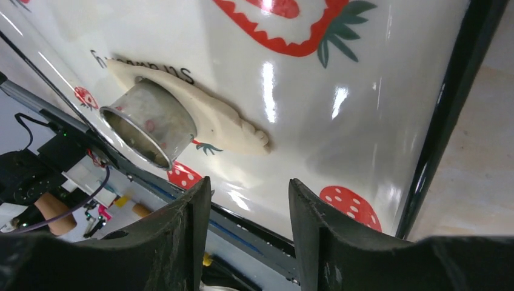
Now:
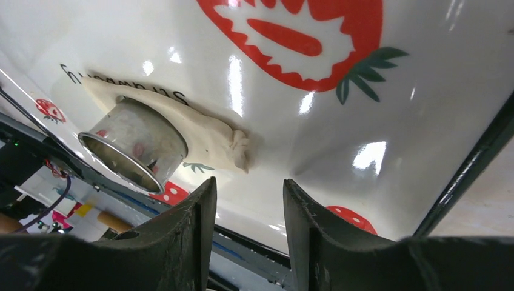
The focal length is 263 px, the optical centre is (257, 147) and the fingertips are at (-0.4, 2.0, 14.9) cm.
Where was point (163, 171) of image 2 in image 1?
[172, 147]
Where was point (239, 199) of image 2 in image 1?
[249, 185]
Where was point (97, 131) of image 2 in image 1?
[116, 106]
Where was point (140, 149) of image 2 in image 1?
[151, 123]
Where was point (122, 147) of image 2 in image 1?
[136, 121]
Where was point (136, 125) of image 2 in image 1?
[148, 101]
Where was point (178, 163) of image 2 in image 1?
[187, 142]
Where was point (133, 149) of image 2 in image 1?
[146, 123]
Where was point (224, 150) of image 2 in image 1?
[232, 132]
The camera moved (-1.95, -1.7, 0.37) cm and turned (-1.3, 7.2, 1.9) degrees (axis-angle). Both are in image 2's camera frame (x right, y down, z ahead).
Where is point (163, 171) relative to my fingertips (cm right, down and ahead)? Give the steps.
Match in image 1: (172, 147)
Lens distortion: small
Corrected for the turn = (172, 147) rotated by (1.3, -7.2, -1.9) degrees = (134, 144)
Shift in x = 134 - 163 = -29 px
Pixels from centre = 134 - 257 = -123 px
Depth = (focal length * move right - pixels from centre * move ahead) / shift = (263 * (-1.95) - (-123) * 0.37) / (-29) = (-512.85 - (-45.51)) / (-29) = -467.34 / (-29) = 16.1 cm
Right of the camera = (x - centre x) * depth / focal length = (163 - 257) * 16.1 / 263 = -5.8 cm
Down from the camera = (y - centre y) * depth / focal length = (171 - 147) * 16.1 / 263 = 1.5 cm
From the fingertips = (right, down, depth) - fingertips = (-5.8, 1.5, 16.1) - (-0.4, 2.0, 14.9) = (-5.4, -0.5, 1.2) cm
Between the fingers? no
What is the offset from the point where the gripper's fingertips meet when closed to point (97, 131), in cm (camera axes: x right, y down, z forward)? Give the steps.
Match in image 1: (116, 106)
Lens distortion: small
Corrected for the turn = (116, 106) rotated by (1.3, -7.2, -1.9) degrees = (68, 102)
Shift in x = 68 - 97 = -29 px
Pixels from centre = 68 - 257 = -189 px
Depth = (focal length * move right - pixels from centre * move ahead) / shift = (263 * (-1.95) - (-189) * 0.37) / (-29) = (-512.85 - (-69.93)) / (-29) = -442.92 / (-29) = 15.3 cm
Right of the camera = (x - centre x) * depth / focal length = (97 - 257) * 15.3 / 263 = -9.3 cm
Down from the camera = (y - centre y) * depth / focal length = (131 - 147) * 15.3 / 263 = -0.9 cm
From the fingertips = (right, down, depth) - fingertips = (-9.3, -0.9, 15.3) - (-0.4, 2.0, 14.9) = (-8.9, -2.9, 0.4) cm
Between the fingers? no
